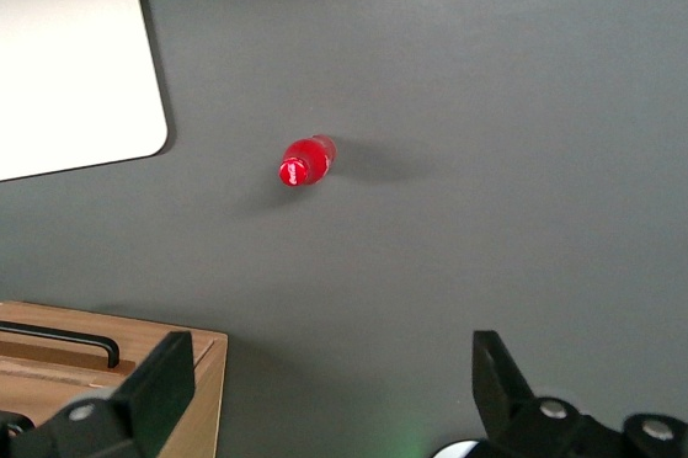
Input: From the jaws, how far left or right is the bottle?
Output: left 44 millimeters
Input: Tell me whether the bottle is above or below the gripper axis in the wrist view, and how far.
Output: up 29 millimeters
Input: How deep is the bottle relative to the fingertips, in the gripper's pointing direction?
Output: 360 millimeters
